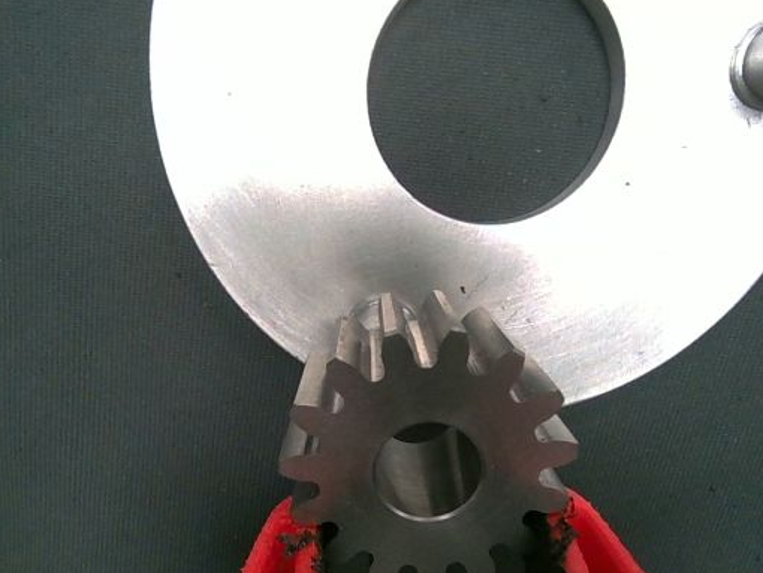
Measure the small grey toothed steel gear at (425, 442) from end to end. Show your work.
True size ~ 3.5 cm
Opposite edges: (338, 526), (521, 351)
Size in pixels = sqrt((521 - 338)**2 + (526 - 351)**2) = 253 px
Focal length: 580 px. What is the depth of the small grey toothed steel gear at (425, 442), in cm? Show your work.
Distance from the camera = focal length * true size / size in pixels = 580 * 3.5 / 253 = 8.0 cm
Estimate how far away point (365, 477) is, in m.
0.08
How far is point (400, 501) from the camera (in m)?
0.08
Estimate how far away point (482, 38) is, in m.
0.11
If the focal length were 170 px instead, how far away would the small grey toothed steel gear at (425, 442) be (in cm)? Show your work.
Distance from the camera = focal length * true size / size in pixels = 170 * 3.5 / 253 = 2.4 cm
